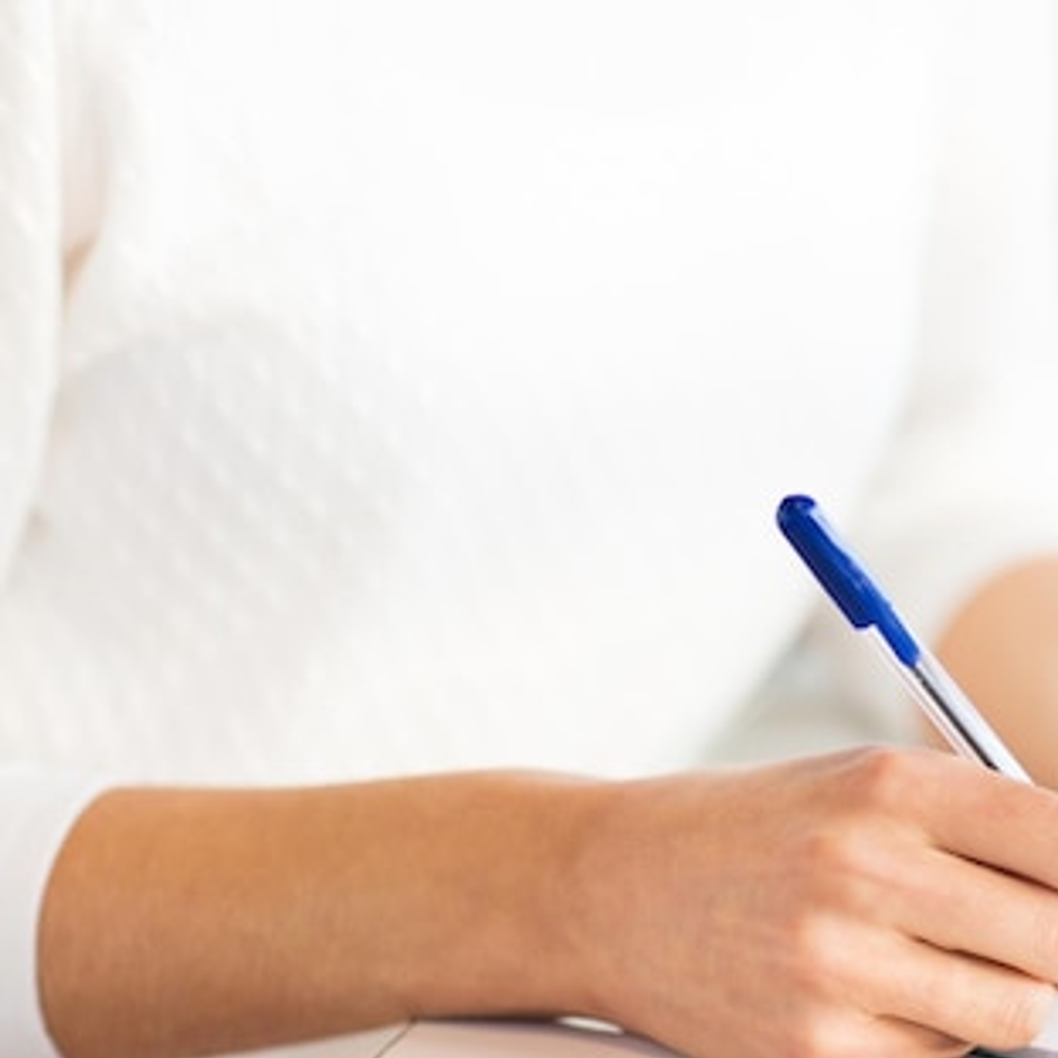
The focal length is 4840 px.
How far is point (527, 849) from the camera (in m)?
1.040
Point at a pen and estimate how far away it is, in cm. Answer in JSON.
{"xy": [910, 659], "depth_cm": 103.0}
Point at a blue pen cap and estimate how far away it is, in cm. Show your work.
Location: (842, 574)
Edge pixels: (781, 500), (913, 662)
Apparent span = √((913 - 781)² + (662 - 500)²) = 209 px
Real span ≈ 4.5 cm
Distance from the camera = focal length × real span / apparent span = 4840 × 4.5 / 209 = 104.2 cm
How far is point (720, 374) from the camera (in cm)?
135.3
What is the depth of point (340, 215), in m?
1.192
